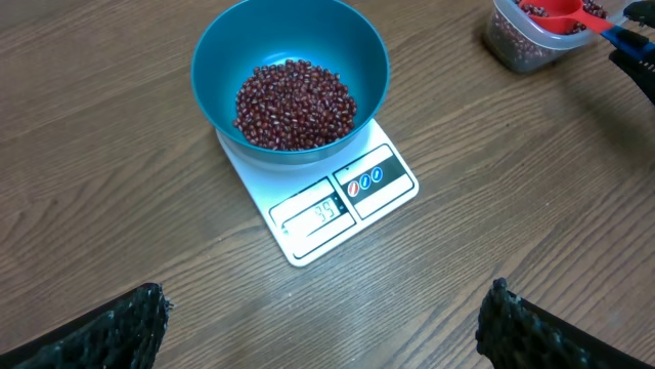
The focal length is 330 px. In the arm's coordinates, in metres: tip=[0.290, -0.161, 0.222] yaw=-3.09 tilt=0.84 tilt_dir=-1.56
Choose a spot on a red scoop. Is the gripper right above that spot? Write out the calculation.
Red scoop: pixel (567, 14)
Spot straight below the gripper: (316, 314)
Error right in the picture ~ 0.269 m
Error up in the picture ~ 0.307 m
Picture right, in the arm's axes = (cos(yaw), sin(yaw)) = (cos(-3.09), sin(-3.09)) = (-0.999, -0.052)
Picture up, in the arm's axes = (-sin(yaw), cos(yaw)) = (0.052, -0.999)
Move = error right * picture right + error up * picture up = 0.269 * (-0.999, -0.052) + 0.307 * (0.052, -0.999) = (-0.253, -0.321) m
New position = tip + move = (0.290, -0.161) + (-0.253, -0.321) = (0.037, -0.482) m
Distance to move = sqrt((-0.253)**2 + (-0.321)**2) = 0.409 m
Lined up (within 0.02 m)? 0.409 >= 0.02, so no
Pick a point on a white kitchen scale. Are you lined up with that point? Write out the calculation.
White kitchen scale: pixel (321, 199)
Spot straight below the gripper: (316, 314)
Error right in the picture ~ 0.003 m
Error up in the picture ~ 0.106 m
Picture right, in the arm's axes = (cos(yaw), sin(yaw)) = (cos(-3.09), sin(-3.09)) = (-0.999, -0.052)
Picture up, in the arm's axes = (-sin(yaw), cos(yaw)) = (0.052, -0.999)
Move = error right * picture right + error up * picture up = 0.003 * (-0.999, -0.052) + 0.106 * (0.052, -0.999) = (0.003, -0.106) m
New position = tip + move = (0.290, -0.161) + (0.003, -0.106) = (0.293, -0.267) m
Distance to move = sqrt(0.003**2 + (-0.106)**2) = 0.106 m
Lined up (within 0.02 m)? 0.106 >= 0.02, so no
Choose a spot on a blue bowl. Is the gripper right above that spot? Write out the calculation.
Blue bowl: pixel (267, 31)
Spot straight below the gripper: (316, 314)
Error right in the picture ~ -0.055 m
Error up in the picture ~ 0.264 m
Picture right, in the arm's axes = (cos(yaw), sin(yaw)) = (cos(-3.09), sin(-3.09)) = (-0.999, -0.052)
Picture up, in the arm's axes = (-sin(yaw), cos(yaw)) = (0.052, -0.999)
Move = error right * picture right + error up * picture up = -0.055 * (-0.999, -0.052) + 0.264 * (0.052, -0.999) = (0.069, -0.261) m
New position = tip + move = (0.290, -0.161) + (0.069, -0.261) = (0.359, -0.422) m
Distance to move = sqrt(0.069**2 + (-0.261)**2) = 0.270 m
Lined up (within 0.02 m)? 0.270 >= 0.02, so no
